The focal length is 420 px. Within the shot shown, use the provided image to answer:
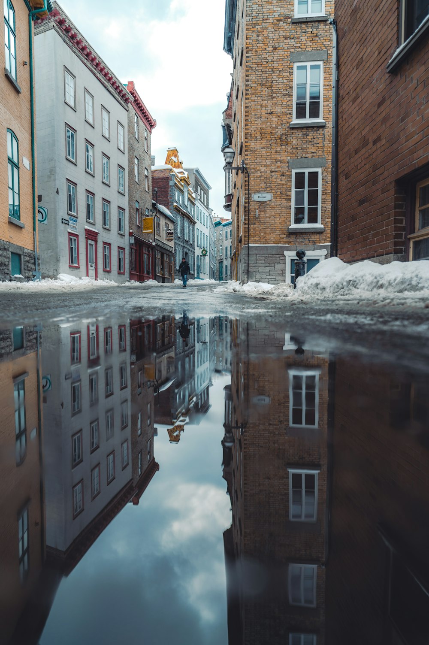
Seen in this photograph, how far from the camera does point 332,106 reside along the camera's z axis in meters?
8.59

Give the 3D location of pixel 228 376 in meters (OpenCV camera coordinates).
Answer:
(0.06, 0.23, 1.79)

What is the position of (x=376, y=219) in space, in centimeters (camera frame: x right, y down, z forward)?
(261, -166, 673)

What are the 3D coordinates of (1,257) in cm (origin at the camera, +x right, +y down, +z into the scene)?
(-623, -190, 1218)

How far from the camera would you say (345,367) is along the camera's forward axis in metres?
1.81

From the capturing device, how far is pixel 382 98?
254 inches

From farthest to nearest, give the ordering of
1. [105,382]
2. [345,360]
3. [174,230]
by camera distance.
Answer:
[174,230], [345,360], [105,382]

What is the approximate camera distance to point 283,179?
537 inches

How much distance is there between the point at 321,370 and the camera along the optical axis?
177 centimetres

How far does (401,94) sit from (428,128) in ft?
3.29

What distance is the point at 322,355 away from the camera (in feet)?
6.84

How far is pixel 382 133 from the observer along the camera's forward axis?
6496 mm

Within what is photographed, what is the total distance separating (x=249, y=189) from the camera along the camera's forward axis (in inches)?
540

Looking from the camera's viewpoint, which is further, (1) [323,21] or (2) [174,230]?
(2) [174,230]

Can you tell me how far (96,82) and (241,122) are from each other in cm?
1325

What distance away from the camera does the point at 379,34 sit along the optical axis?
21.5 ft

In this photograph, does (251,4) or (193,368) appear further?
(251,4)

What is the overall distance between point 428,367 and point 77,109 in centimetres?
2420

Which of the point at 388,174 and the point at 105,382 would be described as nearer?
the point at 105,382

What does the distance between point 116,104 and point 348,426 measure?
29632mm

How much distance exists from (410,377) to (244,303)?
5217 mm

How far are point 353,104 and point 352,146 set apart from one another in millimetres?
745

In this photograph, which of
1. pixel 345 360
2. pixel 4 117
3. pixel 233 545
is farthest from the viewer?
pixel 4 117
